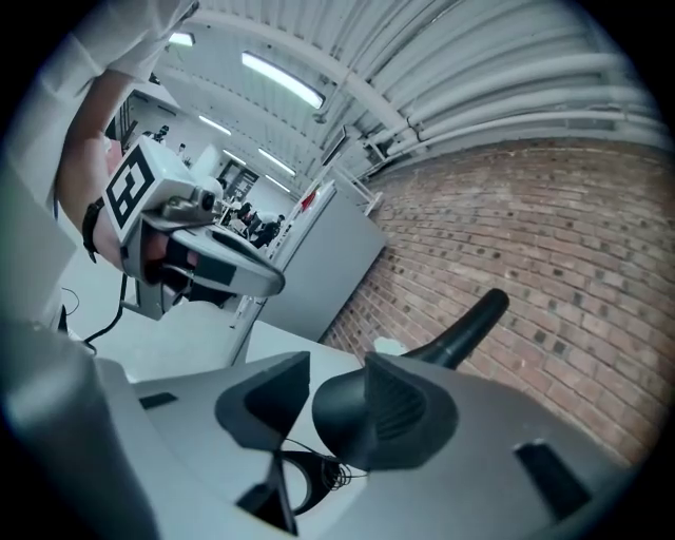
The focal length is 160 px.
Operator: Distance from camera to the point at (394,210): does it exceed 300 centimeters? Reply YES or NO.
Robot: NO
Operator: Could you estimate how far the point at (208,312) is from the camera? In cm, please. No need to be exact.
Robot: Approximately 129 centimeters.
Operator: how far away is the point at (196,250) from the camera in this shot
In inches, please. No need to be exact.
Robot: Approximately 4 inches.
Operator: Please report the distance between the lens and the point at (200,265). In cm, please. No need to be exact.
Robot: About 10 centimeters.
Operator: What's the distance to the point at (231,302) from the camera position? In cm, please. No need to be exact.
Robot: Approximately 169 centimeters.
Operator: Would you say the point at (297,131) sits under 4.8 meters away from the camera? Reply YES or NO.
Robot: YES
